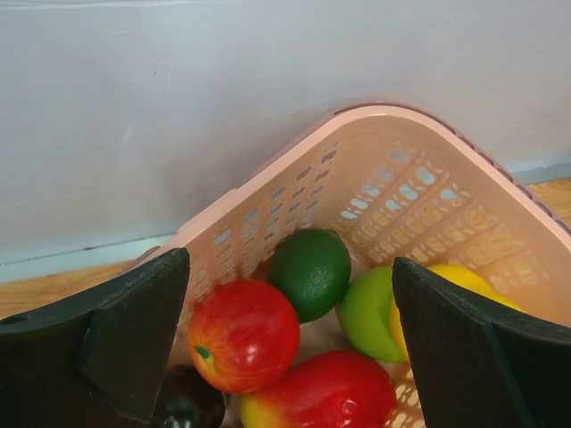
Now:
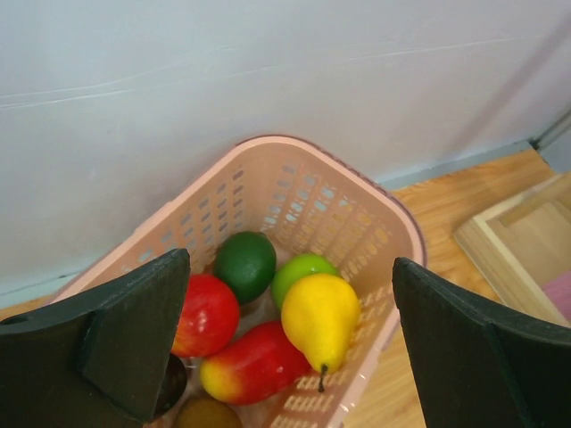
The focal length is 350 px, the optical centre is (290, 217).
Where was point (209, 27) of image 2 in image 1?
out of view
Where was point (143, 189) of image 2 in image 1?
[195, 159]
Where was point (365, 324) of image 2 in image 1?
hidden
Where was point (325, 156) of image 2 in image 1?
[463, 145]
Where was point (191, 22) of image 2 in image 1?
out of view
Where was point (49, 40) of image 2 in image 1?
out of view
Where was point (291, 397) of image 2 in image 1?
out of view
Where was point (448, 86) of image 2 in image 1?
out of view
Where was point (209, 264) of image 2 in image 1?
[265, 260]
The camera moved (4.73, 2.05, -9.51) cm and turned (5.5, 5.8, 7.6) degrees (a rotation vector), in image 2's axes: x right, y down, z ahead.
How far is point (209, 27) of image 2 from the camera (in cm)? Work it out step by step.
Same point in image 1: out of view, so can't triangulate
Estimated depth ≈ 22.7 cm
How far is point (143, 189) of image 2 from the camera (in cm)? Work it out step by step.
Same point in image 1: (195, 159)
Lens distortion: small
Corrected for the turn = (195, 159) rotated by (-5.5, -5.8, -7.6) degrees = (152, 207)
Disparity in y = 207 − 189 = 18 px
Pixels from centre = 207 − 217 = -10 px
Depth = (focal length × move down − pixels from centre × move ahead) ÷ disparity = (350 × 2.05 − (-10) × (-9.51)) ÷ 18 = (717.5 − 95.1) ÷ 18 = 622.4 ÷ 18 = 34.6 cm
